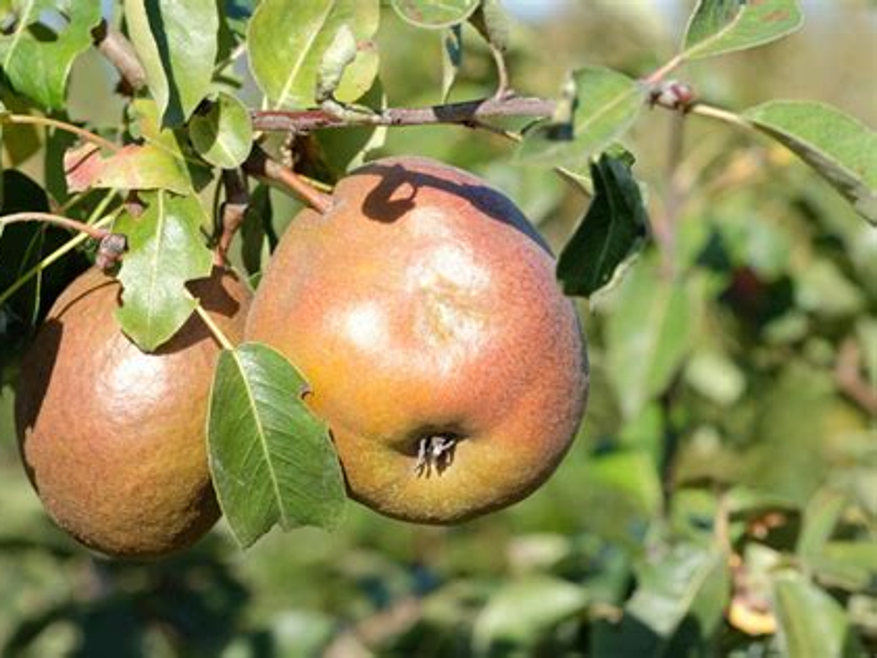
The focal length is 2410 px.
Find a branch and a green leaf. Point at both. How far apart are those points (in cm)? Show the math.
Branch: pixel (407, 115), depth ~ 50.5 cm
Green leaf: pixel (269, 448), depth ~ 51.3 cm
Difference across the image ~ 7.6 cm
Depth difference = 51.3 - 50.5 = 0.8 cm
Distance = sqrt(difference across the image**2 + depth difference**2) = sqrt(7.6**2 + 0.8**2) = 7.6 cm
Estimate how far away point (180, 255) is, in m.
0.520
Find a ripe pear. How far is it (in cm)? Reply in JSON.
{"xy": [430, 338], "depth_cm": 49.9}
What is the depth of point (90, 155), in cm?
55.5
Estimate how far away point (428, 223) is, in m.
0.511
